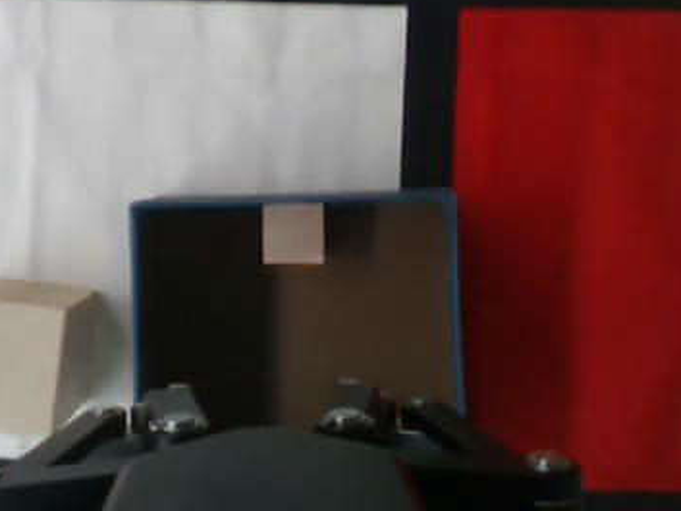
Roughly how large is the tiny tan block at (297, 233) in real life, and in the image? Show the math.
Physical size ≈ 2.9 cm
Edge pixels: (263, 233), (323, 233)
Size in the image = 323 − 263 = 60 px
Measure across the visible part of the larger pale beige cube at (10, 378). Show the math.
Physical size ≈ 7.6 cm
Edge pixels: (5, 433), (20, 280)
Size in the image = √((20 − 5)² + (433 − 280)²) = 154 px
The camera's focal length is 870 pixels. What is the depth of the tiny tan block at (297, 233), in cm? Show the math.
Distance = focal length × physical size ÷ size in the image = 870 × 2.9 ÷ 60 = 42.0 cm
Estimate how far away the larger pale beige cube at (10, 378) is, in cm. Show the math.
Distance = focal length × physical size ÷ size in the image = 870 × 7.6 ÷ 154 = 42.9 cm
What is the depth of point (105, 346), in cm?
45.7
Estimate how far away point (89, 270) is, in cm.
45.8
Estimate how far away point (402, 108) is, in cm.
45.3
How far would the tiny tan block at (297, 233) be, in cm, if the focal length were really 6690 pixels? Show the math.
Distance = focal length × physical size ÷ size in the image = 6690 × 2.9 ÷ 60 = 323.4 cm
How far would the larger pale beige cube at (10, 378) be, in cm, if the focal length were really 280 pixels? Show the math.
Distance = focal length × physical size ÷ size in the image = 280 × 7.6 ÷ 154 = 13.8 cm
